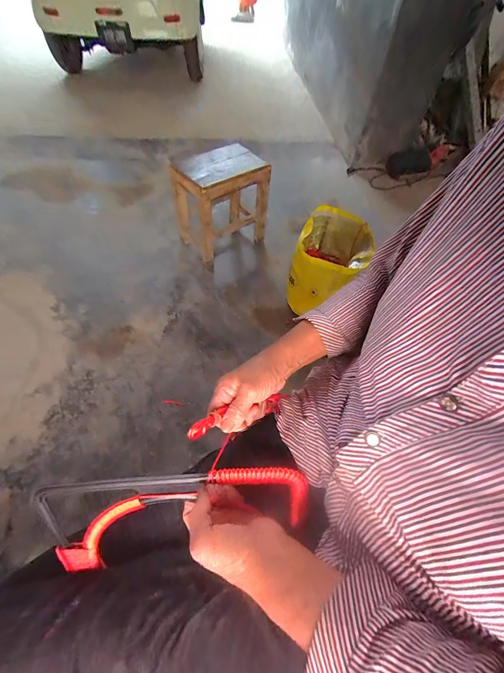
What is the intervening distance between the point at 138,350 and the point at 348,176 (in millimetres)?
1211

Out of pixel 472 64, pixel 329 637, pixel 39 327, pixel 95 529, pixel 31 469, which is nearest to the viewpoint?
pixel 329 637

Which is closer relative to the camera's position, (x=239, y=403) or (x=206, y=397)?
(x=239, y=403)

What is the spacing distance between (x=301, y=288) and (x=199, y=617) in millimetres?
730

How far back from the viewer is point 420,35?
42.62 inches

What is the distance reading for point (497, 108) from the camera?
51.58 inches

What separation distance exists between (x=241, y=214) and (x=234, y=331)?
516mm

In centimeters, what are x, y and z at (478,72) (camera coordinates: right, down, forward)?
(96.3, -111.8, 124.1)

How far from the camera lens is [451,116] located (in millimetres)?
1326

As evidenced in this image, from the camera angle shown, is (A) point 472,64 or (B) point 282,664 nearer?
(B) point 282,664

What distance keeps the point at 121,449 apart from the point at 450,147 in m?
1.808

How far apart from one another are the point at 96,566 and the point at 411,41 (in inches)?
69.19

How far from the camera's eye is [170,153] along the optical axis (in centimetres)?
149.8

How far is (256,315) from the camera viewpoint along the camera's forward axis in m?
0.991

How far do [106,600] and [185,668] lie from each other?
4.84 inches

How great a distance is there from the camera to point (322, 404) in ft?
1.263

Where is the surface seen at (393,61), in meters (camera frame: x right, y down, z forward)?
(0.530, -1.029, 1.096)

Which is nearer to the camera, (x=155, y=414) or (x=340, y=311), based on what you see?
(x=340, y=311)

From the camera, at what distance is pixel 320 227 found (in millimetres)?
927

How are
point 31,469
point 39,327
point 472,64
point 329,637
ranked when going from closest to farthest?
1. point 329,637
2. point 31,469
3. point 39,327
4. point 472,64

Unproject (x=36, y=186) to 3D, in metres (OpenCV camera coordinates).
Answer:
(-0.906, -0.629, 1.227)

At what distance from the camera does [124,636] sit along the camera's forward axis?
1.024 feet

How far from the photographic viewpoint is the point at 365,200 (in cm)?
134.6
